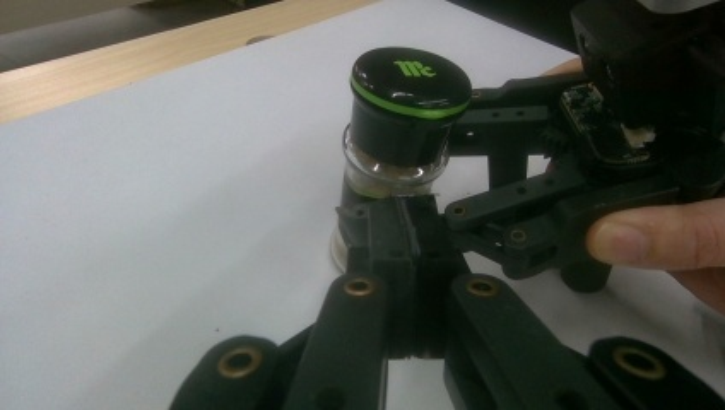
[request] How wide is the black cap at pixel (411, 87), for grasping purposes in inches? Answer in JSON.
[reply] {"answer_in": 1.4}
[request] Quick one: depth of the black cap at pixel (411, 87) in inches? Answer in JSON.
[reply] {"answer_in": 4.5}
